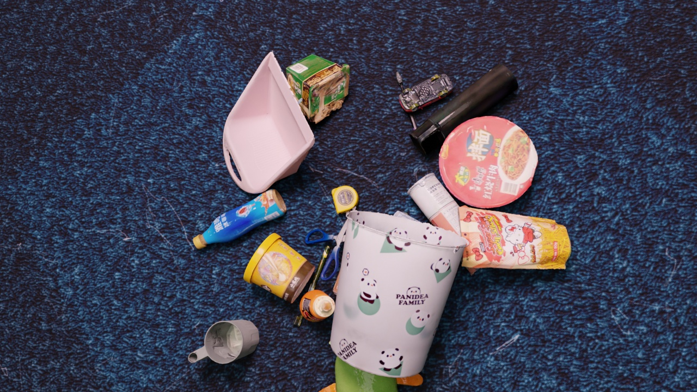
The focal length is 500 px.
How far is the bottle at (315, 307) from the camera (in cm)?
100.7
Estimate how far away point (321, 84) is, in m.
1.060
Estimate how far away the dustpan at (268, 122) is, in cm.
107.5
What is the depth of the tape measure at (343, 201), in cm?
110.3
